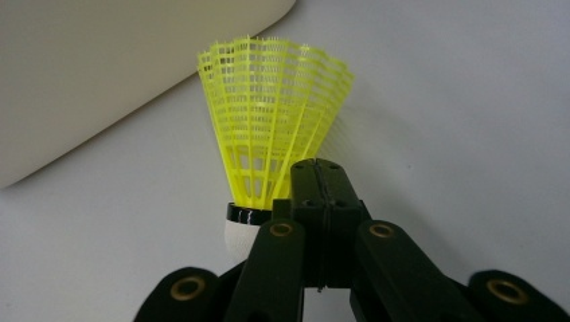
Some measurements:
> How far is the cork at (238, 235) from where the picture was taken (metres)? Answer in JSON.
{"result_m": 0.098}
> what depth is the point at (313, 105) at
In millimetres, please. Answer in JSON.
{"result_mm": 94}
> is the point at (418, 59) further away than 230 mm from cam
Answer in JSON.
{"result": false}
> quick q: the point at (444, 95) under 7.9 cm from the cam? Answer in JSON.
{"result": false}
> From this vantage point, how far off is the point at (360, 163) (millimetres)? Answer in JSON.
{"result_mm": 135}
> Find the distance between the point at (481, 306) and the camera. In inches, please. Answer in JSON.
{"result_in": 2.0}
